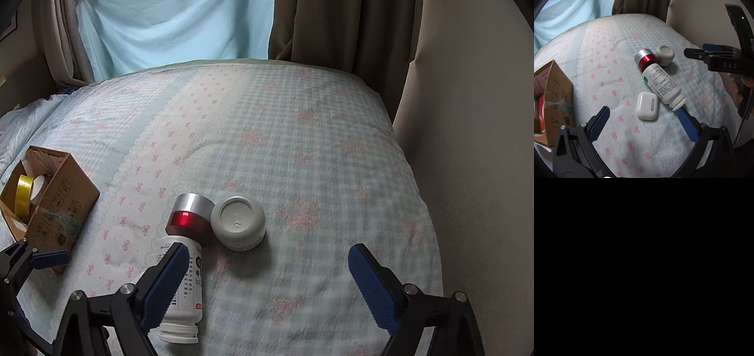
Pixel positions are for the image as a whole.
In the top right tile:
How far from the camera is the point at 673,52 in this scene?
0.686 ft

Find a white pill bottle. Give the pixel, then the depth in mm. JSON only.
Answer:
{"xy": [661, 83], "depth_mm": 160}

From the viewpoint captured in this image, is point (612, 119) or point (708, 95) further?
point (708, 95)

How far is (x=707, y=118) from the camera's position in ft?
0.527

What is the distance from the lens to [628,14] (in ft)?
1.426

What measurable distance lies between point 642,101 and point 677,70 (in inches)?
5.68

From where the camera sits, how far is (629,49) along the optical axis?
255mm

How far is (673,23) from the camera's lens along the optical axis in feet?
1.898

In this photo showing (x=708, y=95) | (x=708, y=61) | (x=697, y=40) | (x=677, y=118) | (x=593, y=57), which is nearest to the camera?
(x=708, y=61)

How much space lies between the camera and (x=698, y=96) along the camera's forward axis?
194 millimetres

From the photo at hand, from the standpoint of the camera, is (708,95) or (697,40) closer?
(708,95)

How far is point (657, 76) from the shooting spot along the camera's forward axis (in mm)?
165

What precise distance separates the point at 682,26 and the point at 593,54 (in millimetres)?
663

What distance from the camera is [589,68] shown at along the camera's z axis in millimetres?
204

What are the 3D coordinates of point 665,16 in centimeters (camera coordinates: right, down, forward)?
(20.4, -63.2, 58.1)

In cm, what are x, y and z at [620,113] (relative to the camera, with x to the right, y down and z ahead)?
(-4.7, 6.0, 16.1)

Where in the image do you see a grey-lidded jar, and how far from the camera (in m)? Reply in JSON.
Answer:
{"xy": [665, 54], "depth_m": 0.201}

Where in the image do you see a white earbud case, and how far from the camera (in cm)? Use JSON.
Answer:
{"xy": [647, 109], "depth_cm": 15.7}

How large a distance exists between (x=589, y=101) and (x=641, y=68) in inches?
5.71

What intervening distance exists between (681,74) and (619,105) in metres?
0.187
